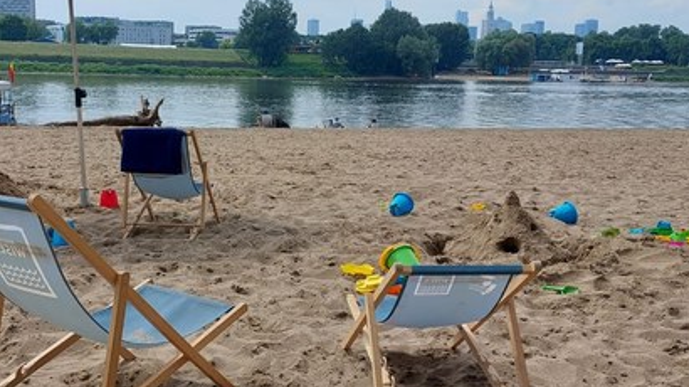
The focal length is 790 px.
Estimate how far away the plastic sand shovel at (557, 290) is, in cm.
432.8
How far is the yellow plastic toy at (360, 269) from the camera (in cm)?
457.0
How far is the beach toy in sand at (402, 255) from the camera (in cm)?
430.9
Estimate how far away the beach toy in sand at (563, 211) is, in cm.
613.3
